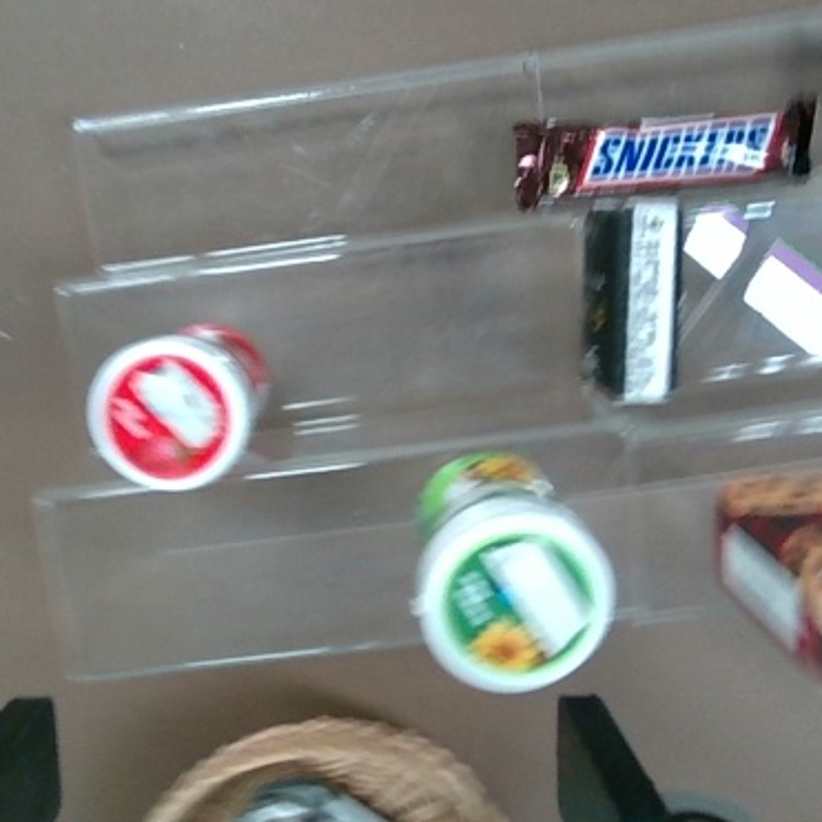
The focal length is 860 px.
[request] How far left or right of the fingertips is the basket seen at (311, 809), in meters? Round it. Count left as positive.
[reply] 0.02
